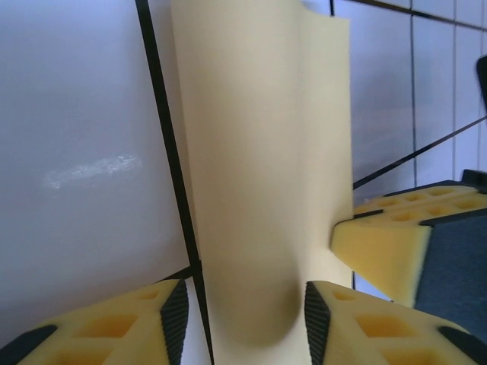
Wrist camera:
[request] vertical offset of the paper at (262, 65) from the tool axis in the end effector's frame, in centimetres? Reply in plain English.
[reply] The up/down offset of the paper at (262, 65) from the tool axis, in the gripper frame, is 6.5 cm up.
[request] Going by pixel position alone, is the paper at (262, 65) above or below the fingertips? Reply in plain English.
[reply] In the picture, the paper at (262, 65) is above the fingertips.
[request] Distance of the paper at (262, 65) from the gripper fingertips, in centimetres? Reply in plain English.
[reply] From the fingertips, the distance to the paper comes to 6.8 cm.
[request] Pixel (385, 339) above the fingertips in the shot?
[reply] No.
